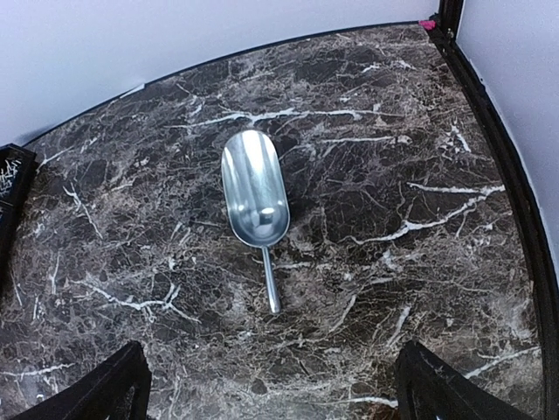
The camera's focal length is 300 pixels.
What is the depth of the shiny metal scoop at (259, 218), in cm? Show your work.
Physical size ≈ 18.0 cm
Edge pixels: (243, 131), (277, 313)
Apparent size = sqrt((277 - 243)^2 + (313 - 131)^2) = 185 px
Distance = focal length * physical size / apparent size = 300 * 18.0 / 185 = 29.2 cm
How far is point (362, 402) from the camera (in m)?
0.228
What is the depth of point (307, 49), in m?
0.403
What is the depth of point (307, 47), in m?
0.405
